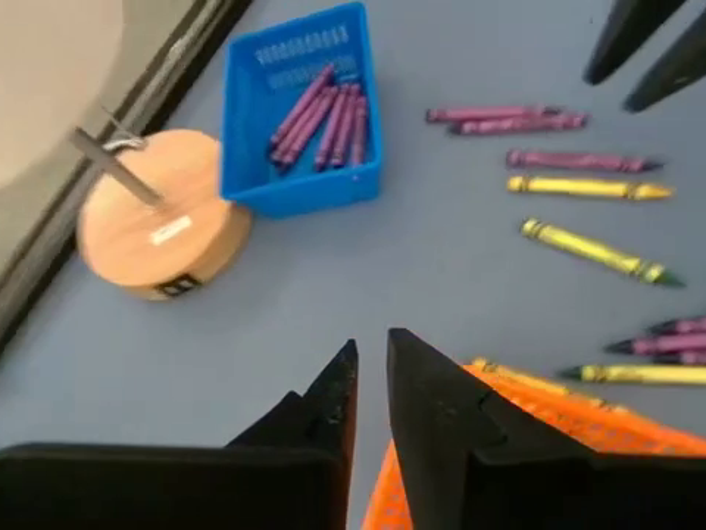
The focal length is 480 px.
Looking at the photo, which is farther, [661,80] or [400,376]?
[661,80]

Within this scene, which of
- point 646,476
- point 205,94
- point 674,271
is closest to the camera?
point 646,476

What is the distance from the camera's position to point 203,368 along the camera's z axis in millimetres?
333

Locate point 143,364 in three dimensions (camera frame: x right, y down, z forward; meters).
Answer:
(-0.159, 0.075, 0.346)

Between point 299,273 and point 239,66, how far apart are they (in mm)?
178

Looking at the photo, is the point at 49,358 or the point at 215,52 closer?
the point at 49,358

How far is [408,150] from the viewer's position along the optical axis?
0.362m

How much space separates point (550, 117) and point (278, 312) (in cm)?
23.2

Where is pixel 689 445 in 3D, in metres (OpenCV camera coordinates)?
(0.138, 0.074, 0.205)

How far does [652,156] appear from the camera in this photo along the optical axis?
1.035ft

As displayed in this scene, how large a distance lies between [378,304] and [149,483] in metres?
0.289

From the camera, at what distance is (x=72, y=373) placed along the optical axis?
358 mm

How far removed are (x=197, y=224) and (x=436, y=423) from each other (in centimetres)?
30.5

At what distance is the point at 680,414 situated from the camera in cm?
25.8

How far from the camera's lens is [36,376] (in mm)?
366

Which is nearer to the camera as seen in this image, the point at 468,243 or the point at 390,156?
the point at 468,243

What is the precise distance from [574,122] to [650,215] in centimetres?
8.0

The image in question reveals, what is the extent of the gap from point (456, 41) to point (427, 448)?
386mm

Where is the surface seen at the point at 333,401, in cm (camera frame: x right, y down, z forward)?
(-0.3, 2.0, 7.0)

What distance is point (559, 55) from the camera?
362 millimetres

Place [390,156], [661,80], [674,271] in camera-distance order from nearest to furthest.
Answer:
[661,80], [674,271], [390,156]

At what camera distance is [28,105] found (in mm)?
211

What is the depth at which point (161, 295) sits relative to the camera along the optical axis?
1.141ft
